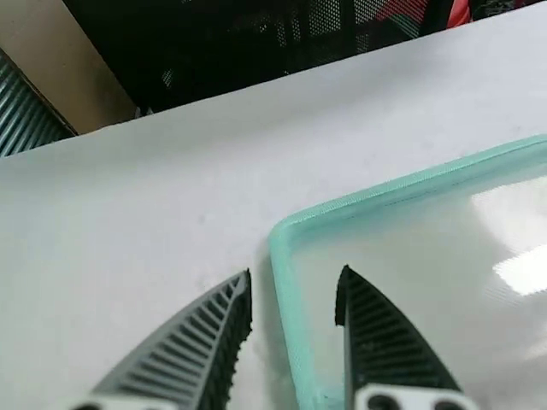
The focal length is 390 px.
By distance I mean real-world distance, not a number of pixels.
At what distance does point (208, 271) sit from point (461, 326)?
0.154m

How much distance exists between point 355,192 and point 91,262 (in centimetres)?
20.0

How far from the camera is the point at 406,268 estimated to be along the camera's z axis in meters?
0.233

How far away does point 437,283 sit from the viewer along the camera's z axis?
0.223m

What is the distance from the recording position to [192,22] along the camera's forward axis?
21.33 inches

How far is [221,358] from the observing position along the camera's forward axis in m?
0.096

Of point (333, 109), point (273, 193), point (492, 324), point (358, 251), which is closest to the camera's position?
point (492, 324)

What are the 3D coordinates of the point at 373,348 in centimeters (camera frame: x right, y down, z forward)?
(2.4, 3.4, 9.3)

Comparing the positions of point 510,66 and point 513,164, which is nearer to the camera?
point 513,164

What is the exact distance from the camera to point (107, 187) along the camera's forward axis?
0.350 m

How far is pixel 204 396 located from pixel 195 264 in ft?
0.617

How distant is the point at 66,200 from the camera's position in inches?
13.79

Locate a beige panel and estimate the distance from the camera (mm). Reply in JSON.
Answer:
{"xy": [60, 60], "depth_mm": 940}

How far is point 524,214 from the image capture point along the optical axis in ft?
0.796

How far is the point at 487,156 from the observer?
26.2 cm

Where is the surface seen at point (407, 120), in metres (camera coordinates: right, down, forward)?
(0.115, -0.074, 0.332)

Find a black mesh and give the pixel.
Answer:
(282, 43)

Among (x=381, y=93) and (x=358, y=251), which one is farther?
(x=381, y=93)

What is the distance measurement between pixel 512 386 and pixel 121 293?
0.231 m
